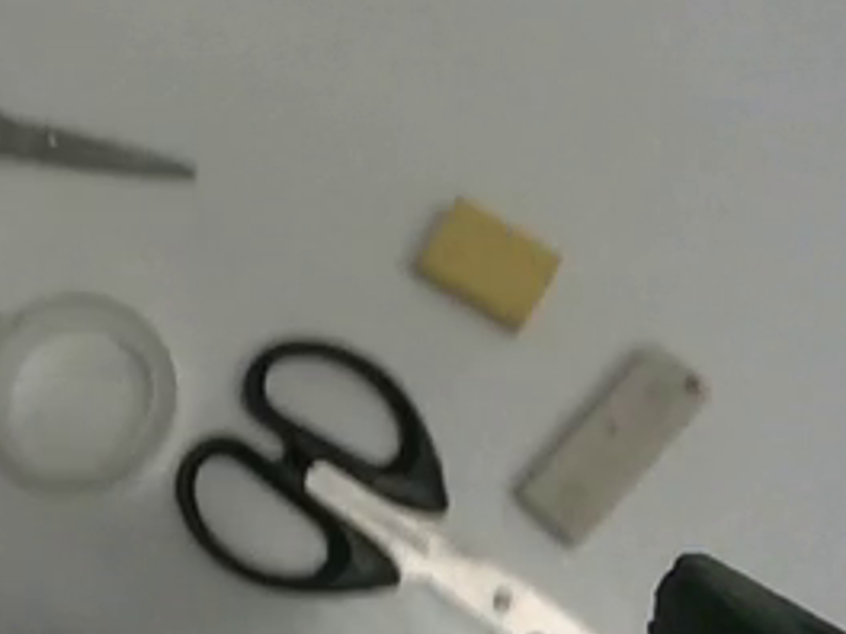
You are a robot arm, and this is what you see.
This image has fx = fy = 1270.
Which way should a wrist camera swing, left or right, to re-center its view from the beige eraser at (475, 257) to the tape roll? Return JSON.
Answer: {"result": "left"}
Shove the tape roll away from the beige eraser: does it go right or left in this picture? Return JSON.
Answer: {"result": "left"}
